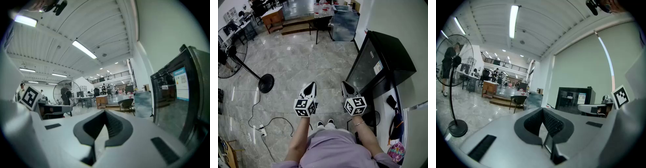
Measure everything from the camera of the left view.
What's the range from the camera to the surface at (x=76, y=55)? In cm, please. 201.4 cm
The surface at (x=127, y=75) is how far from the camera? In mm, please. 4903 mm
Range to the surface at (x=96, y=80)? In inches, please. 215.4 in
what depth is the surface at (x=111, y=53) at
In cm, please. 236.2 cm
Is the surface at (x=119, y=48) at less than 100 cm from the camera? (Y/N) N
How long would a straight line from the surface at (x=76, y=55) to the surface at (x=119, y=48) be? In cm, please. 209.2 cm
